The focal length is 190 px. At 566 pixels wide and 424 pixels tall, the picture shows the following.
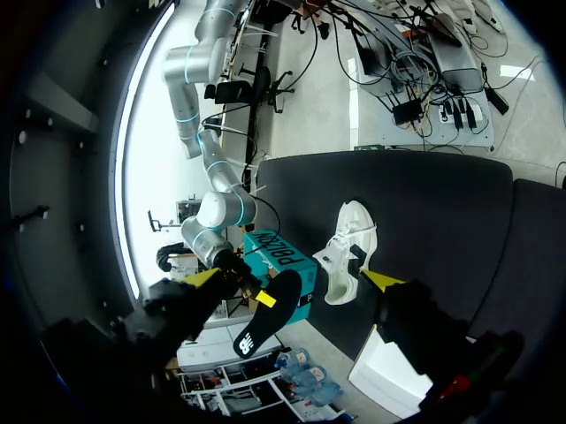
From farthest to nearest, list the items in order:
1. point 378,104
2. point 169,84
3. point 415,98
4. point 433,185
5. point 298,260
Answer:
1. point 378,104
2. point 415,98
3. point 298,260
4. point 169,84
5. point 433,185

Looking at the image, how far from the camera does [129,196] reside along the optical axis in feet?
7.816

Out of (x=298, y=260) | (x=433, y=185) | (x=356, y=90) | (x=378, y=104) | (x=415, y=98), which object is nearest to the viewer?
(x=433, y=185)

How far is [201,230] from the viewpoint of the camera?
496mm

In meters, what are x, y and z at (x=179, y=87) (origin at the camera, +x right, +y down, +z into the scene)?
(-0.313, -0.348, 0.389)

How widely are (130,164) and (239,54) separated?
116.23 inches

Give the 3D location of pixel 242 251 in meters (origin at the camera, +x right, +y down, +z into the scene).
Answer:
(-0.720, 0.708, 2.911)

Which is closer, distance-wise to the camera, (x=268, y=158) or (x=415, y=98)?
(x=415, y=98)

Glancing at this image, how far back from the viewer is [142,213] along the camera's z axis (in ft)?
8.370

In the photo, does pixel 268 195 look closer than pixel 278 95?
Yes

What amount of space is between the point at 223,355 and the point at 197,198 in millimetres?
2726

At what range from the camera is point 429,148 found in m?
0.787

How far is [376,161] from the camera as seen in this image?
440mm

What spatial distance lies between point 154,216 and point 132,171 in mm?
909

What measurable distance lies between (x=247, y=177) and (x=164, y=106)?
84.24 inches

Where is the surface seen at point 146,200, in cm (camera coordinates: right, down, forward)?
(-243.8, -11.7, 255.3)

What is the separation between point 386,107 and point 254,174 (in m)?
2.730

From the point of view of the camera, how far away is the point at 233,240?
345.1cm

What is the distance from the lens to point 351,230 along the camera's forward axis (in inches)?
17.38

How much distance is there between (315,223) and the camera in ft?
2.223

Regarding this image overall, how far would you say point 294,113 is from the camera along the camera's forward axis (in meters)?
2.181

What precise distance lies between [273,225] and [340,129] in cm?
113.6

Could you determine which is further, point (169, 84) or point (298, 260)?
point (298, 260)
